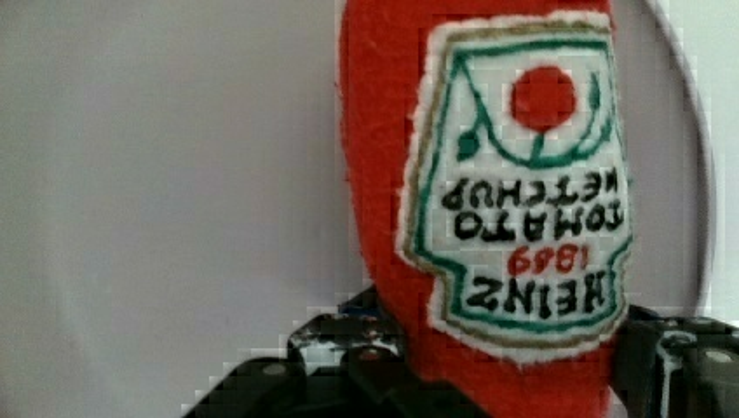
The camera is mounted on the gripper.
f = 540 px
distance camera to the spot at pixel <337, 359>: 0.11 m
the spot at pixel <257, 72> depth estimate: 0.17 m
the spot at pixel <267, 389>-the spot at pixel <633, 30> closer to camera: The spot at pixel <267, 389>
